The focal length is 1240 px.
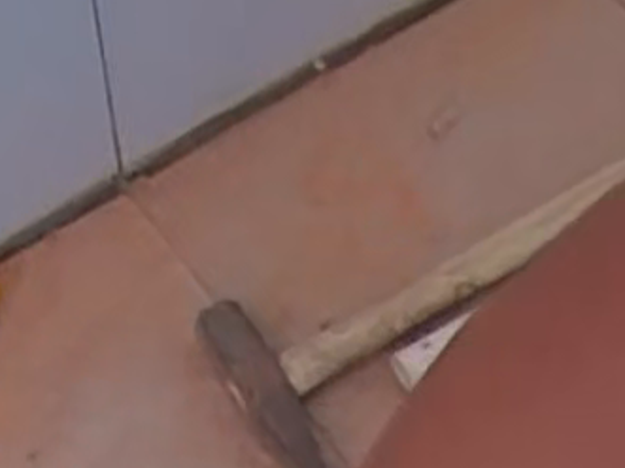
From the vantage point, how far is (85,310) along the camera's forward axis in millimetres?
612

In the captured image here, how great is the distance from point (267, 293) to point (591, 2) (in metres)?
0.277

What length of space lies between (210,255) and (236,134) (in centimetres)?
7.7

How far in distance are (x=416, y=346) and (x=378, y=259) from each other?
6.0 centimetres

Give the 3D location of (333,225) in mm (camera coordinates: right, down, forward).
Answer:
(11, -4, 649)

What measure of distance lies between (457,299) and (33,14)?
0.237 m

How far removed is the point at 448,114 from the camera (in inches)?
26.91

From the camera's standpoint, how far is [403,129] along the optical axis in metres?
0.679

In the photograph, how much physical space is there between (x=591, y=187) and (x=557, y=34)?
0.364 feet

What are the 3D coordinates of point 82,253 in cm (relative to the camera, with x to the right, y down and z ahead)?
(-11.8, 1.0, 63.2)

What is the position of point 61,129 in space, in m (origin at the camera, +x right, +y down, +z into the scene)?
(-0.124, -0.052, 0.608)

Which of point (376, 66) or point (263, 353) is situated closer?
point (263, 353)

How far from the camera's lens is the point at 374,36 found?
716 millimetres

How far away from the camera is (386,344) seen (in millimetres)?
586

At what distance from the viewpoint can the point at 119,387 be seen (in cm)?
58.5

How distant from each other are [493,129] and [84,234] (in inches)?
8.94

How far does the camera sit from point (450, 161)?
0.674 meters

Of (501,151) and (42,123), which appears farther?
(501,151)

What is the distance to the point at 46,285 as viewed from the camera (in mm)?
623

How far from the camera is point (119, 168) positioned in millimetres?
646

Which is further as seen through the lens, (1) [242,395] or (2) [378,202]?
(2) [378,202]
